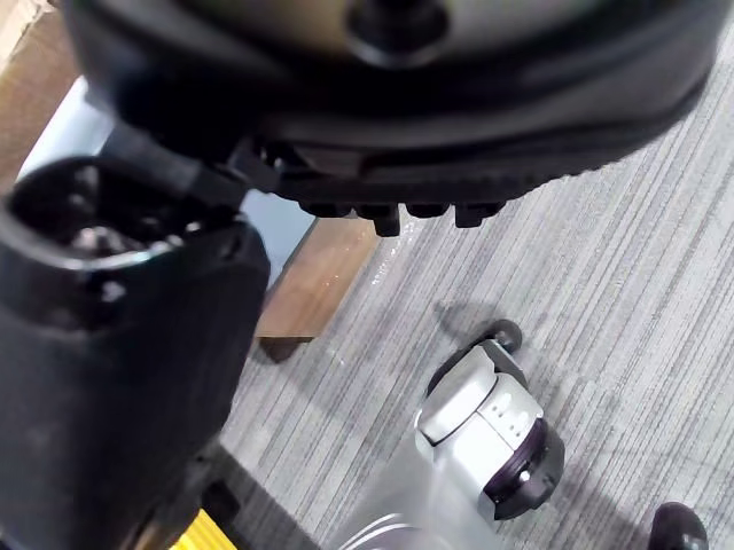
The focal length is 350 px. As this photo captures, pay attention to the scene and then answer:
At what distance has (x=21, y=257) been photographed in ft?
0.13

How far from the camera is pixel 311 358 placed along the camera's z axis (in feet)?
2.38

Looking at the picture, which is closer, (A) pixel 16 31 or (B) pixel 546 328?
(A) pixel 16 31

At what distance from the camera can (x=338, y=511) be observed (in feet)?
2.14

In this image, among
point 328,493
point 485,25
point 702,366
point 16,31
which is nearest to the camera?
point 485,25

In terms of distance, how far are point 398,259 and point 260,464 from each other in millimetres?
505

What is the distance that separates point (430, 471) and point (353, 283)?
50.4cm

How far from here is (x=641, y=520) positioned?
1.691ft

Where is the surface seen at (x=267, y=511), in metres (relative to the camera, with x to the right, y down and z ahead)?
(-0.210, 0.455, 0.695)

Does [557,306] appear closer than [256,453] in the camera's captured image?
Yes

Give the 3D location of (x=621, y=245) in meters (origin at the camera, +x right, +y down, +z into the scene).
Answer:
(0.418, -0.062, 0.590)

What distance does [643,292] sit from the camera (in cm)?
56.9

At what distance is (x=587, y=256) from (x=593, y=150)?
2.099ft

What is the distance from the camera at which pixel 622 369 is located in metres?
0.56

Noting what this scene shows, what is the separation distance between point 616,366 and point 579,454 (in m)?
0.15

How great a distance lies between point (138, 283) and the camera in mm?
43

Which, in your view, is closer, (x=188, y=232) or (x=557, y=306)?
(x=188, y=232)

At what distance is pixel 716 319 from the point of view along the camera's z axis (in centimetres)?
53.2

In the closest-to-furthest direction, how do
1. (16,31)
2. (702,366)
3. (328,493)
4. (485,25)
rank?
1. (485,25)
2. (16,31)
3. (702,366)
4. (328,493)

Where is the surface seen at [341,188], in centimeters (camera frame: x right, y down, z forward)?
(-0.6, -1.6, 6.1)

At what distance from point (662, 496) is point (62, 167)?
2.437 feet

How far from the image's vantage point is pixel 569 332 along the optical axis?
0.59 meters

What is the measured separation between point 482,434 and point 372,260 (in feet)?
1.64
